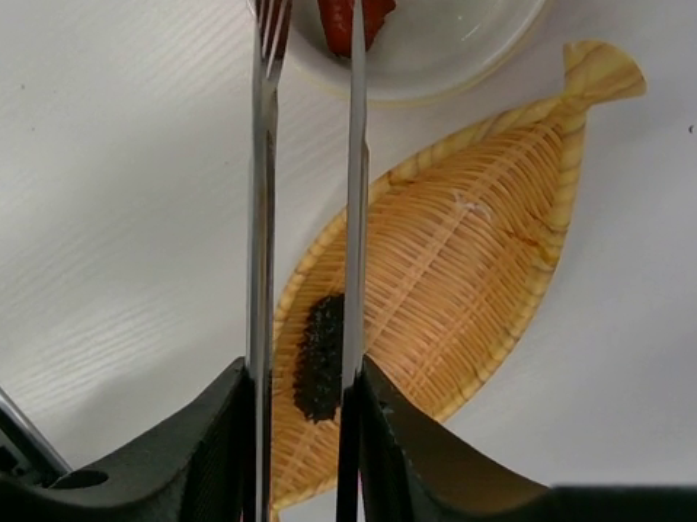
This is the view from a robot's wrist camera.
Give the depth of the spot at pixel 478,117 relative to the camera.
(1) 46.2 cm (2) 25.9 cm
2
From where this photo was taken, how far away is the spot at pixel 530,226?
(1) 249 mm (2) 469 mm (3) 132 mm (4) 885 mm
1
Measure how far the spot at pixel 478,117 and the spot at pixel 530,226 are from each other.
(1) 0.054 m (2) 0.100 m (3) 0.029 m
1
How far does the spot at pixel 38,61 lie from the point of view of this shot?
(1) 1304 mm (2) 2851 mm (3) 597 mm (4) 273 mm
4
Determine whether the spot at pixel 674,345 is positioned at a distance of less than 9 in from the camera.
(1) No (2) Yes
1
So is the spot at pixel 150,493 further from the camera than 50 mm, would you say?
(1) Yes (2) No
1
